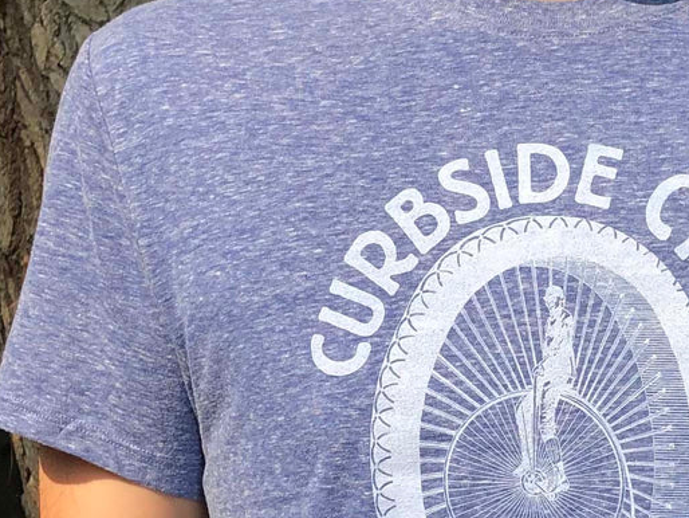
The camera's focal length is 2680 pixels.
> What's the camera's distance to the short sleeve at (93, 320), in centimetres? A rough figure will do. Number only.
130
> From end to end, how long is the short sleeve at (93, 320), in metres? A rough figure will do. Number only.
0.21
